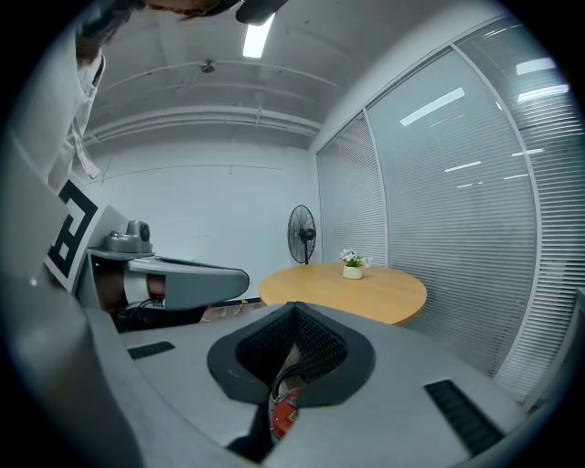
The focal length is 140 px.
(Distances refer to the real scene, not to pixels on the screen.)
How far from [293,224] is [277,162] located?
3.734ft

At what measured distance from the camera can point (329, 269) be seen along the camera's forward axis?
1.11 metres

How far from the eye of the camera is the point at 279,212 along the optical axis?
215.6 centimetres

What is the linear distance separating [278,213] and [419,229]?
71.18 inches

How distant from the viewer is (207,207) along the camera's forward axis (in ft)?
5.99

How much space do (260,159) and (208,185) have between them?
0.91 m

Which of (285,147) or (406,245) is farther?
(285,147)

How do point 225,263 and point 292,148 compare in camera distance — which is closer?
point 225,263

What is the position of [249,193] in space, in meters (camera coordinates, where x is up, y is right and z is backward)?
(0.645, -0.691, -2.020)

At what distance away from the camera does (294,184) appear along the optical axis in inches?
88.16

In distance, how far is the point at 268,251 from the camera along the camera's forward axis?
2.11 metres

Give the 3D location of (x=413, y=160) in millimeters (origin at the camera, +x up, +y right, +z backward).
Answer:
(577, 914, -790)

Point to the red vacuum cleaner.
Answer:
(285,414)

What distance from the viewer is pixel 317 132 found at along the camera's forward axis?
2014mm

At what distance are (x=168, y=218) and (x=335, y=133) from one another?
2.69m

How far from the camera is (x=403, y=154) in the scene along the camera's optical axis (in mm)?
857

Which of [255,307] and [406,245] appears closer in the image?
[406,245]

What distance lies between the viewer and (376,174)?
1146 millimetres
